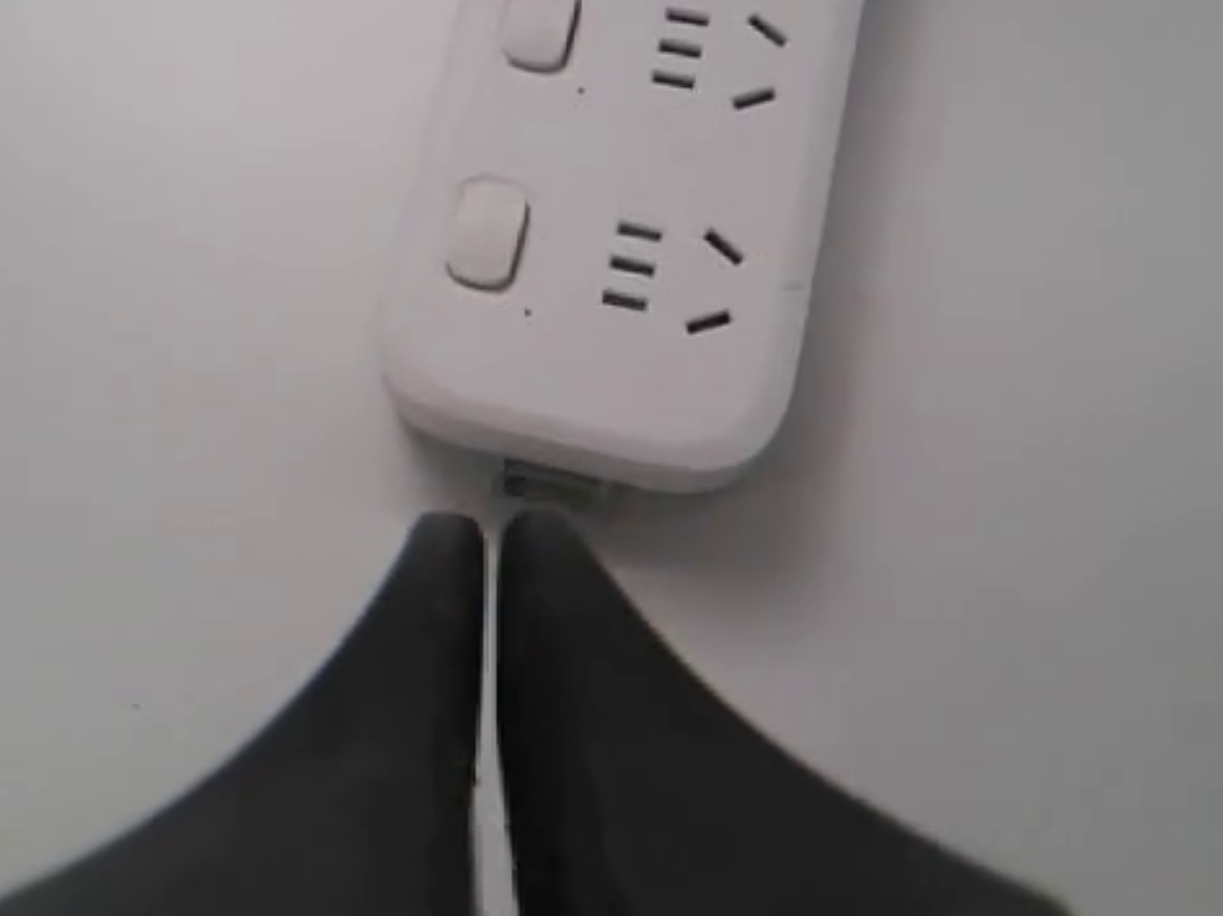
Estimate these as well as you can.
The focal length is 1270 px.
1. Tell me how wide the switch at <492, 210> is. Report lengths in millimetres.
12 millimetres.
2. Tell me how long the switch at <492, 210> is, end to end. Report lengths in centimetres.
1.8 centimetres.
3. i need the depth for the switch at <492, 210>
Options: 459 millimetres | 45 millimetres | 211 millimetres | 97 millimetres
211 millimetres
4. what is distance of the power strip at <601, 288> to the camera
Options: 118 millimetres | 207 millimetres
207 millimetres
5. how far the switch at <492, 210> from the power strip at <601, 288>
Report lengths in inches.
0.9 inches.
